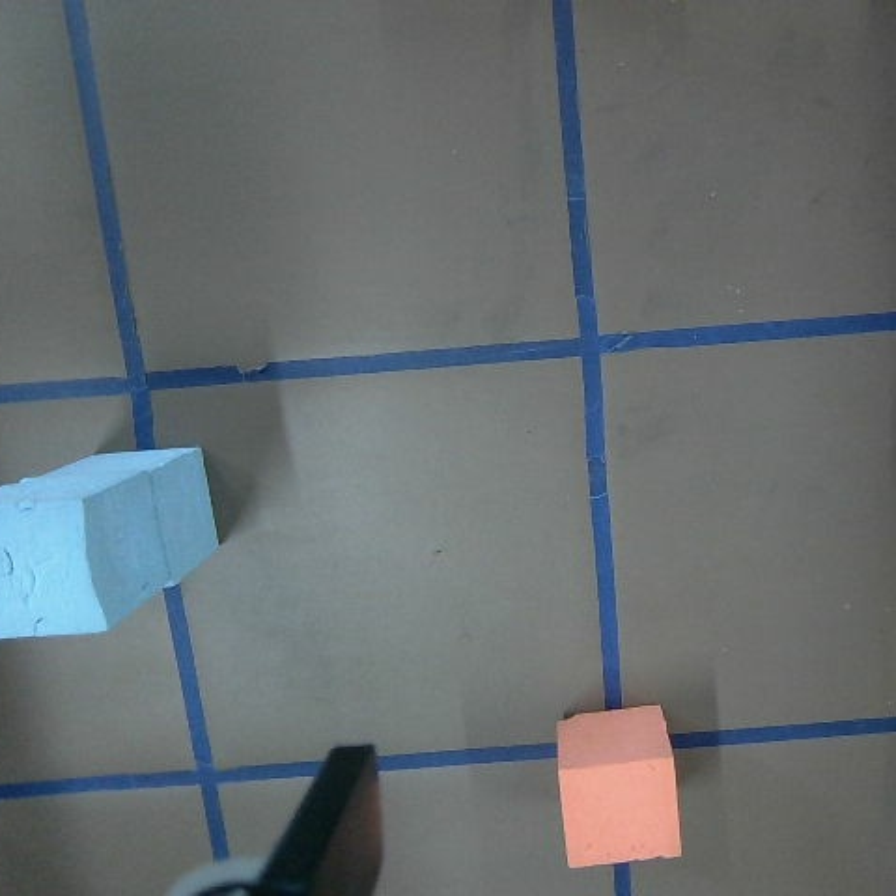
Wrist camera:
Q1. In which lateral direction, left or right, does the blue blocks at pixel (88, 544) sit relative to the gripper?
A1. Left, I think.

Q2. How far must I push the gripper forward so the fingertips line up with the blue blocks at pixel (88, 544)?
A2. About 20.4 cm.

